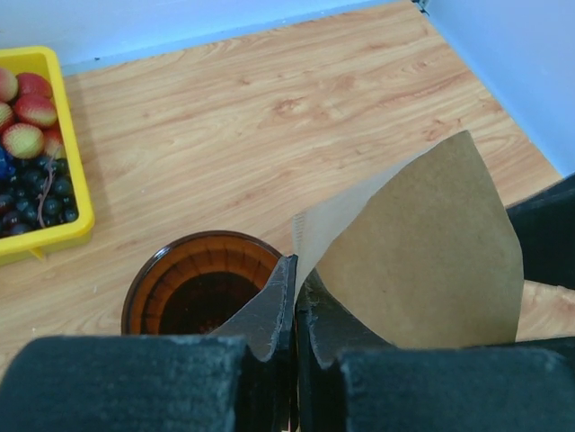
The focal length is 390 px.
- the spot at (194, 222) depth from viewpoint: 47 centimeters
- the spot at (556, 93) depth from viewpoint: 64 centimeters
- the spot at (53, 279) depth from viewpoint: 41 centimeters
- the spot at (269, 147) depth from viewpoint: 53 centimeters
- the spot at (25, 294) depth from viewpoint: 40 centimeters
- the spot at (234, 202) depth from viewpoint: 49 centimeters
